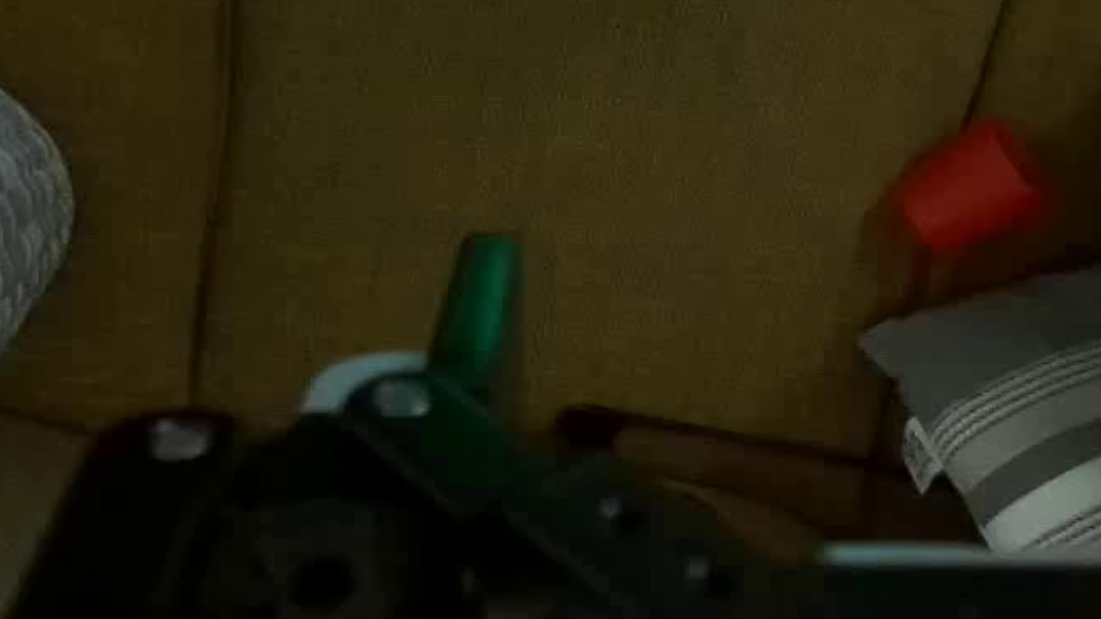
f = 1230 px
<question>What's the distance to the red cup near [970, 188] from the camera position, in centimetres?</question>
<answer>around 83.2 centimeters</answer>
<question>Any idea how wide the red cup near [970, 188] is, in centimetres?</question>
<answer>around 8.9 centimeters</answer>
